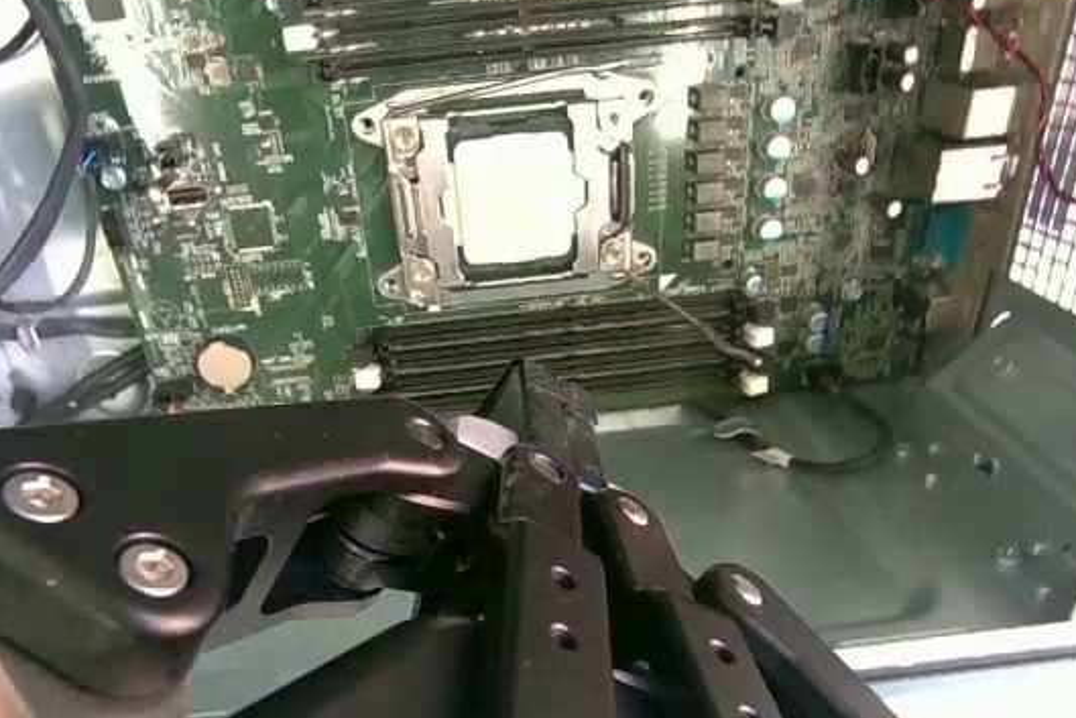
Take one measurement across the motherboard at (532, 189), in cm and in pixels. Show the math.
Real size: about 30.4 cm
Edge pixels: (102, 189), (997, 189)
Size in pixels = 997 - 102 = 895 px
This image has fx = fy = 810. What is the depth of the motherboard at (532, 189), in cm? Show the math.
Distance from the camera = focal length * real size / size in pixels = 810 * 30.4 / 895 = 27.5 cm
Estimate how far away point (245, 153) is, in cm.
27.4
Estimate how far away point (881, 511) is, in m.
0.27
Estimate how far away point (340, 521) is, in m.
0.11
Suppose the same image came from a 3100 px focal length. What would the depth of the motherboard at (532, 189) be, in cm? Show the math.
Distance from the camera = focal length * real size / size in pixels = 3100 * 30.4 / 895 = 105.3 cm
